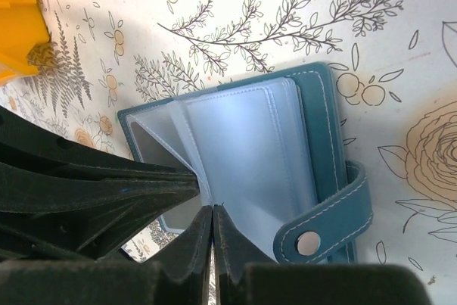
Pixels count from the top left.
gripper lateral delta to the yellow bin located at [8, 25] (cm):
left by 15.8
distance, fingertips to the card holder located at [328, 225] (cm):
6.2
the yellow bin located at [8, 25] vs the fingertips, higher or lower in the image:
higher
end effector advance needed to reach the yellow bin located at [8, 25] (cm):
15.0
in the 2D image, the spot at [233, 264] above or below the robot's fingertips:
below
